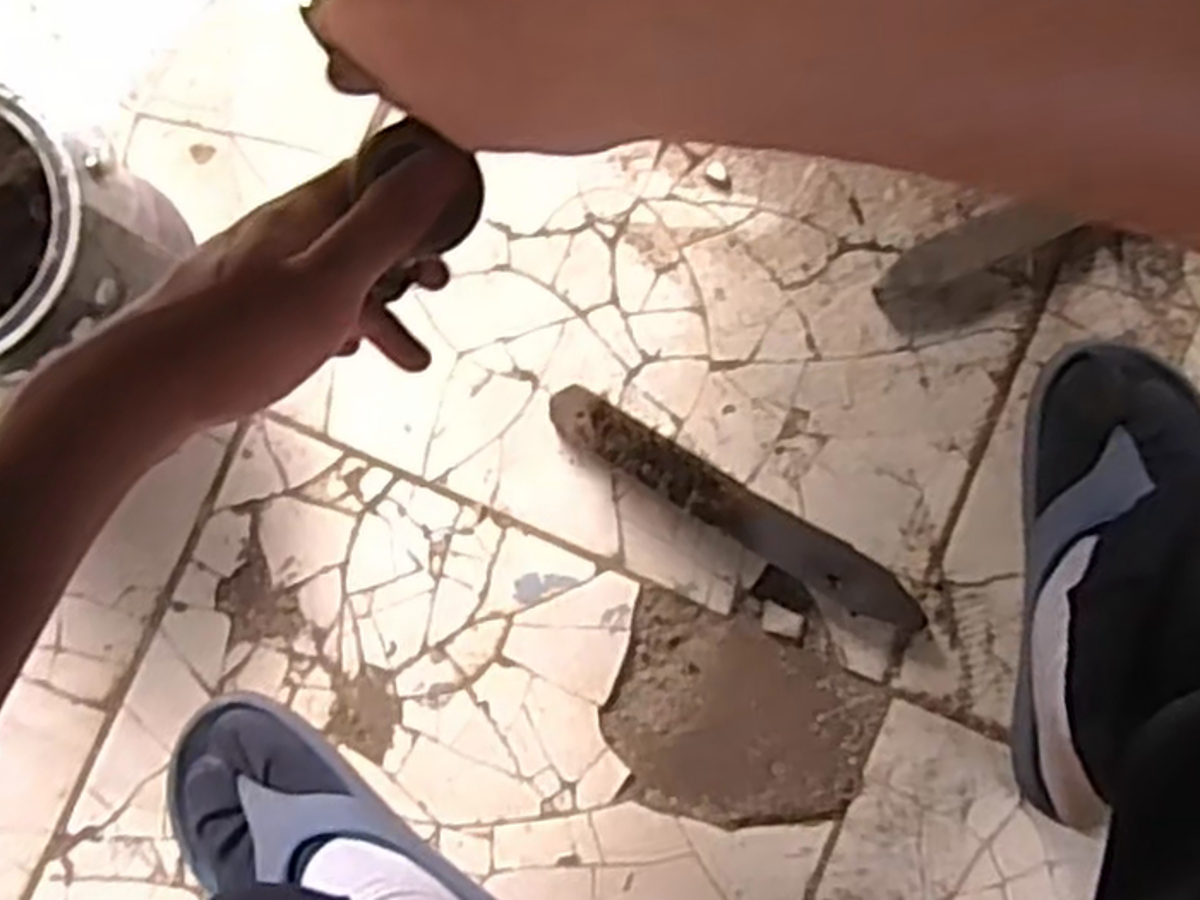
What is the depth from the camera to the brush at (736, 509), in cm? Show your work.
Opposite edges: (550, 401), (926, 625)
True size across the line of sight ≈ 24.8 cm
Size in the image = √((926 - 550)² + (625 - 401)²) = 438 px
Focal length ≈ 1150 px
Distance = focal length · true size / size in the image = 1150 · 24.8 / 438 = 65.1 cm
